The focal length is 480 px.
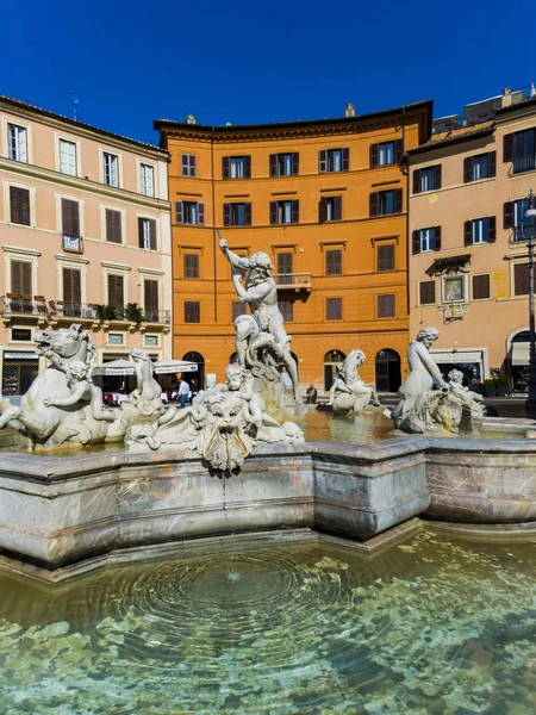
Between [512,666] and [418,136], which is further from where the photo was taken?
[418,136]

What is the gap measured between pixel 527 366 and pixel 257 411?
24.3m

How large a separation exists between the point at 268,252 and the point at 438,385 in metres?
25.5

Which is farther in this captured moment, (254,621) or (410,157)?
(410,157)

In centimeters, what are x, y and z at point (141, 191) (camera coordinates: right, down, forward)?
(-772, -1012, 2909)

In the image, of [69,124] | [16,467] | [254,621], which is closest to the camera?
[254,621]

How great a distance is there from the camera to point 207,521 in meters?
4.03

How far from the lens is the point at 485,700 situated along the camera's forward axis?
2.28 meters

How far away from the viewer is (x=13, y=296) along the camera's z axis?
78.3 ft

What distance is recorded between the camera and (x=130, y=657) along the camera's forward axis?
261 cm

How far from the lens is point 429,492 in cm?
450

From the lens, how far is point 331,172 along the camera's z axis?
98.0 ft

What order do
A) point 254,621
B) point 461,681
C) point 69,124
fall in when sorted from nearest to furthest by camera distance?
point 461,681 < point 254,621 < point 69,124

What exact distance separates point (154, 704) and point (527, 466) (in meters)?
3.60

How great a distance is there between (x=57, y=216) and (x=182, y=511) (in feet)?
85.0

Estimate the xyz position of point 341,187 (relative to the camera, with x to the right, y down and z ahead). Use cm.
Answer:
(454, -1052, 2961)

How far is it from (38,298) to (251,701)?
25554 millimetres

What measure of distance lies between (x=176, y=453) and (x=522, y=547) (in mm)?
3025

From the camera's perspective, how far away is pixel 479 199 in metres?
26.5

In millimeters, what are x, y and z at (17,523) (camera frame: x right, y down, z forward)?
(-1877, 1244, 3576)

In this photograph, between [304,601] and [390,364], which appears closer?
[304,601]

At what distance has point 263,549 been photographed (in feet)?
13.1

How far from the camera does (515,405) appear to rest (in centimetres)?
1451
